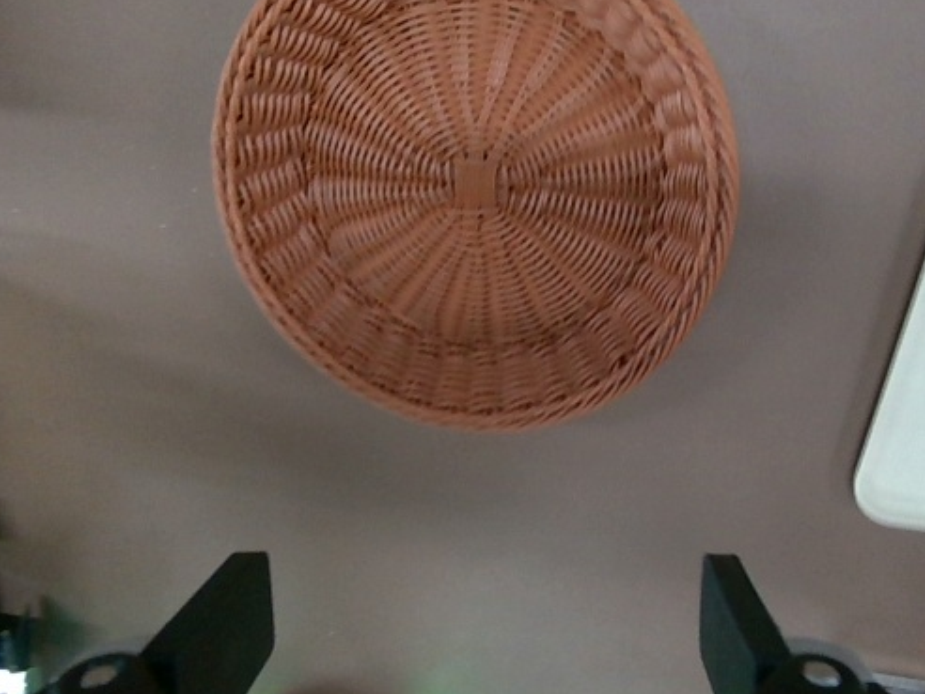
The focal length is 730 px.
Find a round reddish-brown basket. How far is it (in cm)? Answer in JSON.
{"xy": [476, 151], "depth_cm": 43.8}
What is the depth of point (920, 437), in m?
0.489
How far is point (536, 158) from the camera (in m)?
0.435
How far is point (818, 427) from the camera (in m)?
0.496
